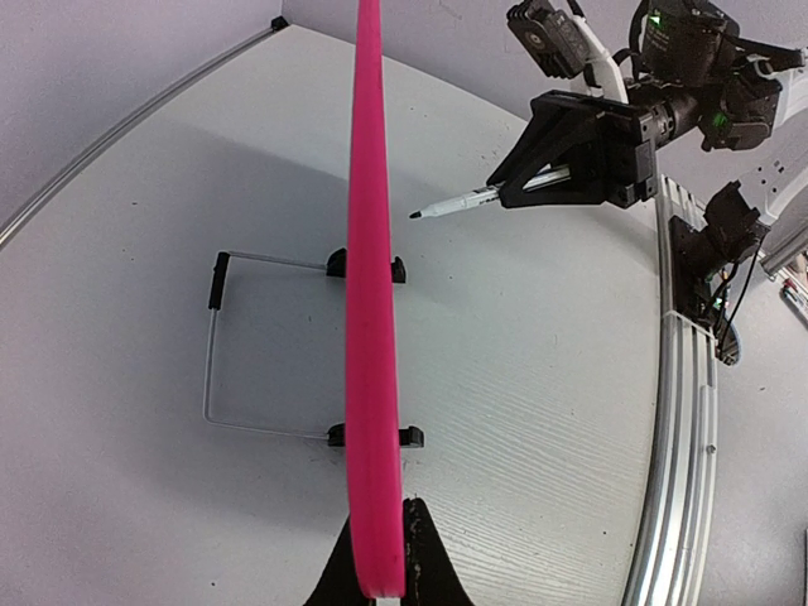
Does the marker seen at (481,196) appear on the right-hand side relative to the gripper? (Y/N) Y
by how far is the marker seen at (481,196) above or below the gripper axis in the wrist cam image up: 3.2 centimetres
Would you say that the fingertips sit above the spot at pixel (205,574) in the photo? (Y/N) Y
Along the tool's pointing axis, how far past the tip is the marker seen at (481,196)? around 19.7 centimetres
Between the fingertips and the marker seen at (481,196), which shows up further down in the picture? the fingertips
